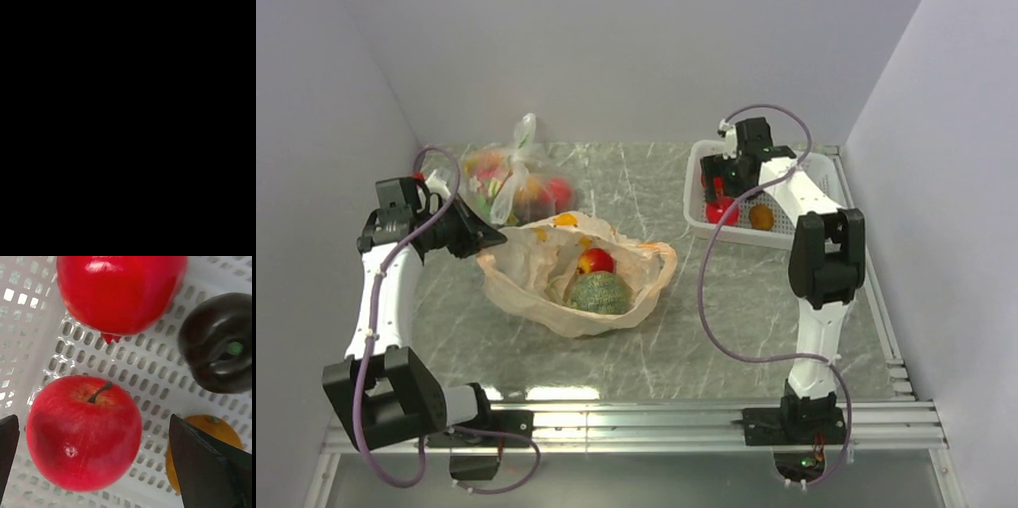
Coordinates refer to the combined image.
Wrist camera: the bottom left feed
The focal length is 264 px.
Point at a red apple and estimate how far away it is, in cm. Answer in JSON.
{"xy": [84, 432], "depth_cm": 14.7}
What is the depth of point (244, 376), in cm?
15.5
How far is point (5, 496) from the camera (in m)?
0.191
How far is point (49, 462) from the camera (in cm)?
15.2
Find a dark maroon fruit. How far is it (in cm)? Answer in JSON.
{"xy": [231, 341], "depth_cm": 15.0}
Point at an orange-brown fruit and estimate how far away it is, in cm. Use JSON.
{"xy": [221, 430], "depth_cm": 18.8}
